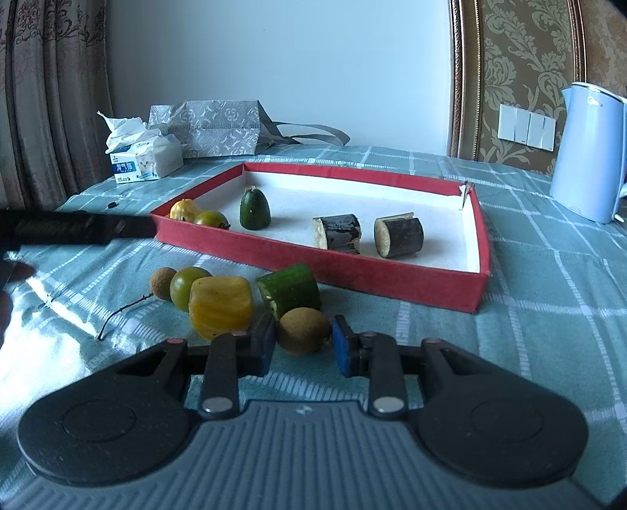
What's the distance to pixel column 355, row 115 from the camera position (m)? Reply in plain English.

From the lens, pixel column 355, row 115 is about 0.727 metres away.

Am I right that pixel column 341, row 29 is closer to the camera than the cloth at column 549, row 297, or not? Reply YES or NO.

NO

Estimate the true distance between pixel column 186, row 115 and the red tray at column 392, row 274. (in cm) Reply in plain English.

The Euclidean distance from pixel column 186, row 115 to the red tray at column 392, row 274 measures 58.0 centimetres.

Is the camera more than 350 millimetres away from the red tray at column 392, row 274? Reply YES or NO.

NO

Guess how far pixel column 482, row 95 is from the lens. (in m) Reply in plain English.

The depth of pixel column 482, row 95 is 0.531 metres.

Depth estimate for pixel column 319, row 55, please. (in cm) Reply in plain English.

The distance between the lens and pixel column 319, row 55 is 67.1 centimetres.

